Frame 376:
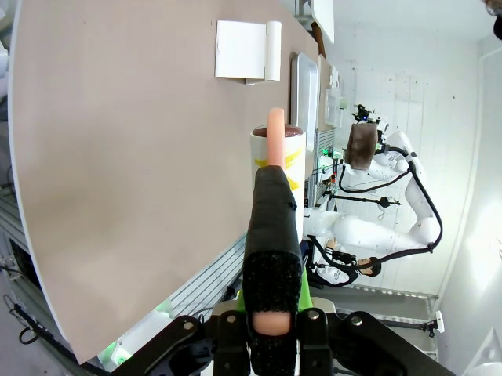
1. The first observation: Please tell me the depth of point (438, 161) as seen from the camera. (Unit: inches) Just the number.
126.8
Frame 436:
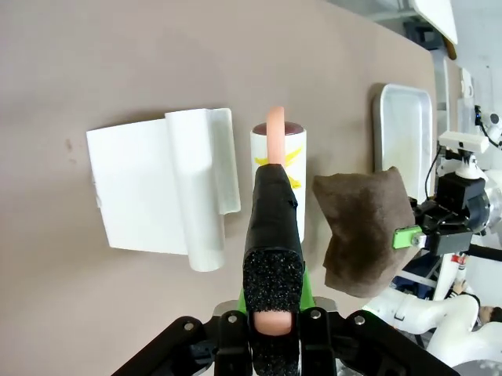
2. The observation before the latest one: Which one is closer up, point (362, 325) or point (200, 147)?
point (362, 325)
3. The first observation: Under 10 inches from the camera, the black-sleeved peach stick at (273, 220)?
yes
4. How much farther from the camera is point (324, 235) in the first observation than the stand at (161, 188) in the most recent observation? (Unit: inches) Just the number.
37.6
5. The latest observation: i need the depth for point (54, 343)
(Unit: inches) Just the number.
7.9
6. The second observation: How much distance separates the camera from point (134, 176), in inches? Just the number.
7.8
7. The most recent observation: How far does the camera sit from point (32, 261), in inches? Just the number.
7.3
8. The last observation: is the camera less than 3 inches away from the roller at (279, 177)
no
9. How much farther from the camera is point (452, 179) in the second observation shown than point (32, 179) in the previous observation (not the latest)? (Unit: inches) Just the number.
4.4
